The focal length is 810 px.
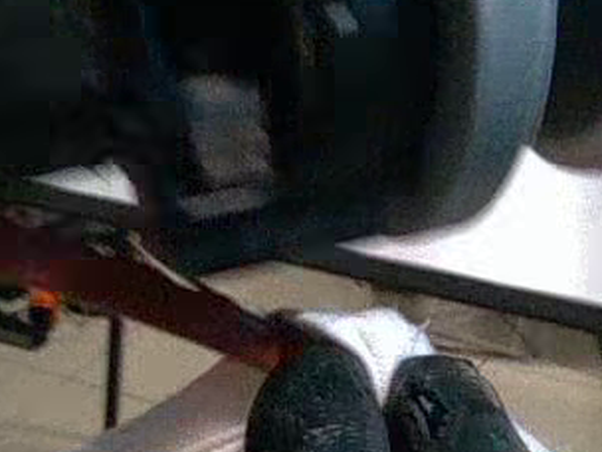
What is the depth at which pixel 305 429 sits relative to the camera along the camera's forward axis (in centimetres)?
6.9

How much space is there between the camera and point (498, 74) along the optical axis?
92mm

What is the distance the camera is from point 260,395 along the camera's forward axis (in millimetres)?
80

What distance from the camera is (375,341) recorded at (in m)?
0.102

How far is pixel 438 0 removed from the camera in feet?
0.303

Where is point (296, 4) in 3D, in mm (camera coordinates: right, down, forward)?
(-1, -24, 91)

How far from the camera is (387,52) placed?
9.2cm

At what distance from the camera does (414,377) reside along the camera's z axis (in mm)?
88

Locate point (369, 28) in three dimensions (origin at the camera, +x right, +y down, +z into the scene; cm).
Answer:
(0.7, -2.1, 9.0)

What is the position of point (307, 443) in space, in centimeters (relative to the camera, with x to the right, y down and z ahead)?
(0.1, 1.9, 6.7)

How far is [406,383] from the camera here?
0.284 feet

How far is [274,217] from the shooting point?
0.104 meters
